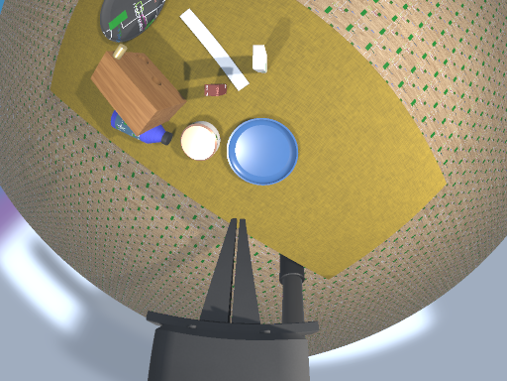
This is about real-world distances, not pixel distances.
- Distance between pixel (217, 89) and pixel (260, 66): 105 mm
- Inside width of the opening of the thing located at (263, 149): 149 mm
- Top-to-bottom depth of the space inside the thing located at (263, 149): 11 mm
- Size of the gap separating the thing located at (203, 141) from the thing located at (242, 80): 93 mm
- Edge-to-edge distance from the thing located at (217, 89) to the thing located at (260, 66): 69 mm
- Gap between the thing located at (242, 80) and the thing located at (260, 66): 29 mm
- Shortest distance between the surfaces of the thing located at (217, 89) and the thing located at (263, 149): 71 mm
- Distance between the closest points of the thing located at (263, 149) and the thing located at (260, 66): 93 mm
